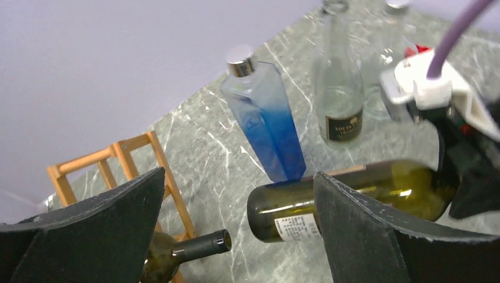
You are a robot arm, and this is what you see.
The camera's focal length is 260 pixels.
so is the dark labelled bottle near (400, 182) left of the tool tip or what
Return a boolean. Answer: false
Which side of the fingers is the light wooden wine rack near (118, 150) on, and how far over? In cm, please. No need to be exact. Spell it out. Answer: nineteen centimetres left
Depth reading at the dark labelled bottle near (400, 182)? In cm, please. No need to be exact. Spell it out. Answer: twenty-five centimetres
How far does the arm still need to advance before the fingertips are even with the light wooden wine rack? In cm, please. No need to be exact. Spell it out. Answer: fifteen centimetres
